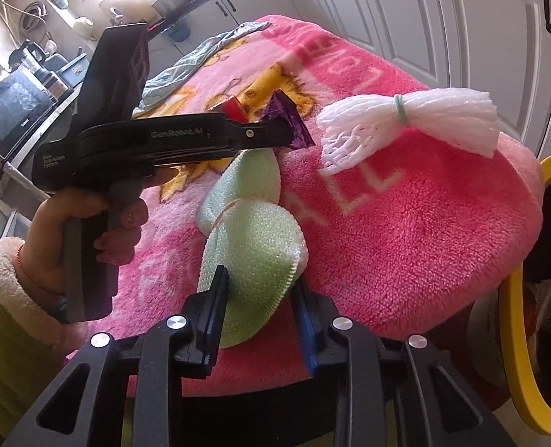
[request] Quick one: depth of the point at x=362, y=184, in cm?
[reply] around 16.7 cm
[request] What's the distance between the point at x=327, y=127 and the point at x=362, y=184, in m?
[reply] around 0.054 m
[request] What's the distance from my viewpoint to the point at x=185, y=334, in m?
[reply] around 0.076 m
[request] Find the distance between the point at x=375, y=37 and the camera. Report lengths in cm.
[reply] around 85.2 cm
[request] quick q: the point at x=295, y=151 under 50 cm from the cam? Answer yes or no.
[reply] yes
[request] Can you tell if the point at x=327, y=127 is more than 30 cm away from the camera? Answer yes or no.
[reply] no
